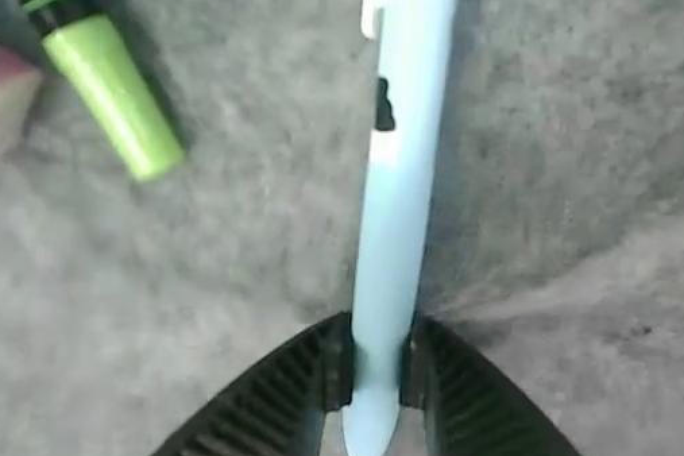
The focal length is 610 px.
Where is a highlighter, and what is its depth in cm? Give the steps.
Position in the image: (112, 96)
Endpoints: (76, 89), (131, 54)
Apparent size = sqrt((131 - 76)**2 + (89 - 54)**2) = 65 px
Physical size ~ 1.1 cm
Distance from the camera = focal length * physical size / apparent size = 610 * 1.1 / 65 = 10.3 cm
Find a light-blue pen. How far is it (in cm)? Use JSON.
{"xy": [402, 142], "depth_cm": 10.1}
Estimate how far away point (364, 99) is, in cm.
10.8
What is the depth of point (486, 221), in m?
0.116
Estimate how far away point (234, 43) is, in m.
0.105
